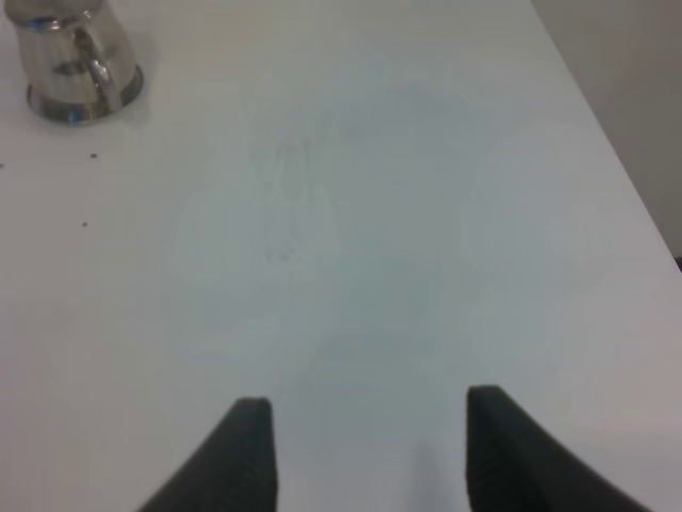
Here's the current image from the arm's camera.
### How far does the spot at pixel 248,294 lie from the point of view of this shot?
I'd estimate 36.4 centimeters.

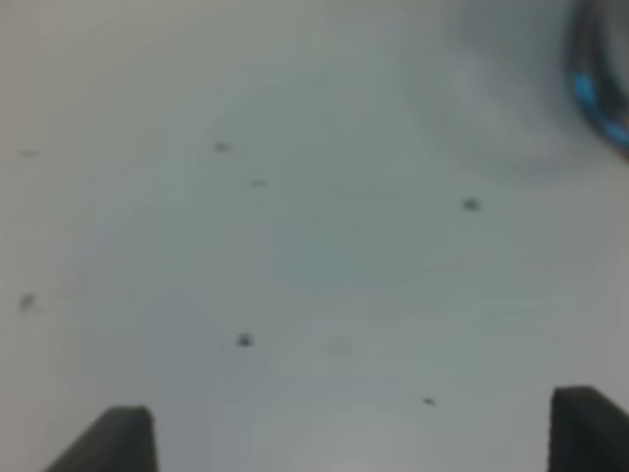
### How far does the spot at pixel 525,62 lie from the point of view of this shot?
I'd estimate 28.5 centimeters.

